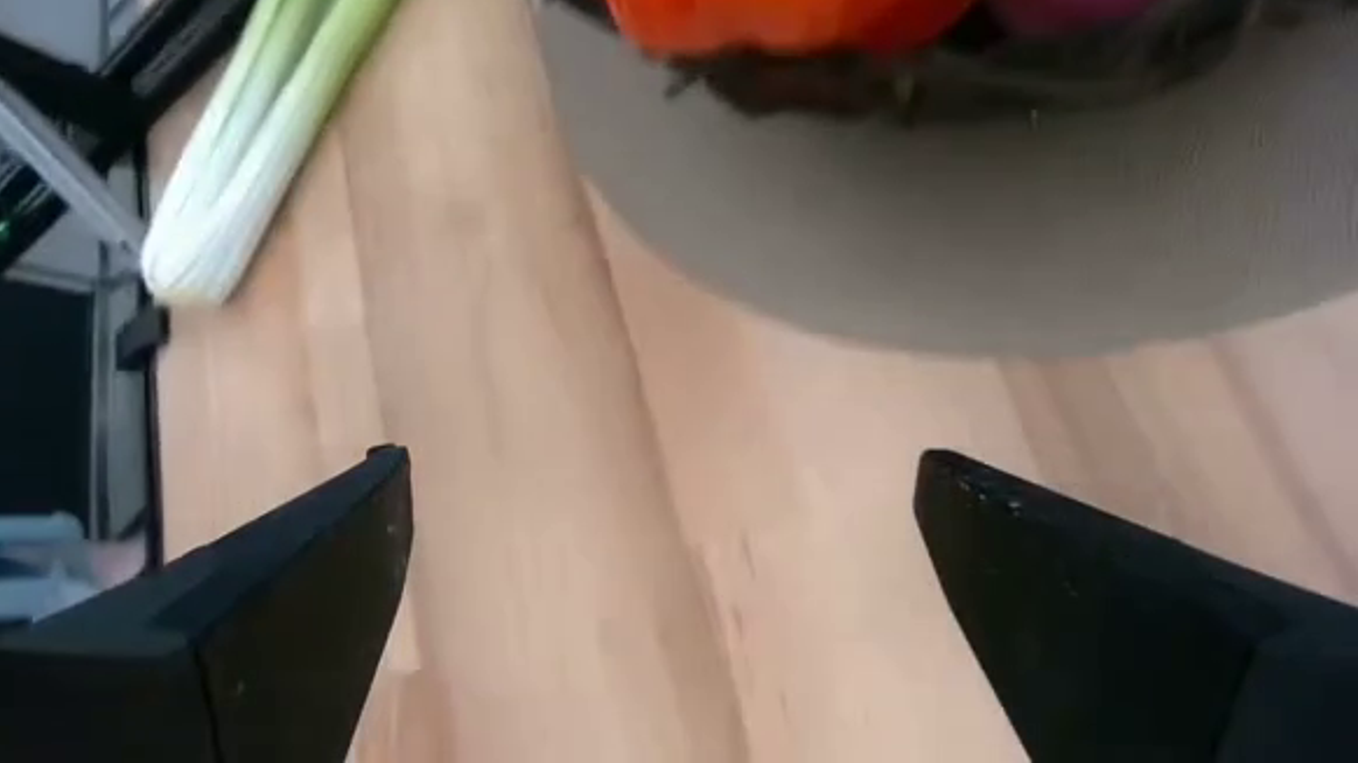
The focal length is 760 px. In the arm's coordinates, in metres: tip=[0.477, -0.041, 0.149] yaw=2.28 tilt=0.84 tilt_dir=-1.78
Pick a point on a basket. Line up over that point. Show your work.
Basket: at (981, 75)
Going straight down, the gripper lands at: (911, 522)
Offset right in the picture ≈ 0.043 m
Offset up in the picture ≈ 0.075 m
Picture right, in the arm's axes = (cos(yaw), sin(yaw)) = (cos(2.28), sin(2.28)) = (-0.651, 0.759)
Picture up, in the arm's axes = (-sin(yaw), cos(yaw)) = (-0.759, -0.651)
Move = offset right · picture right + offset up · picture up = 0.043 · (-0.651, 0.759) + 0.075 · (-0.759, -0.651) = (-0.085, -0.016) m
Goal = tip + move = (0.477, -0.041) + (-0.085, -0.016) = (0.392, -0.057) m
Length of the move = √((-0.085)² + (-0.016)²) = 0.086 m
Lined up already (within 0.02 m)? 0.086 ≥ 0.02, so no
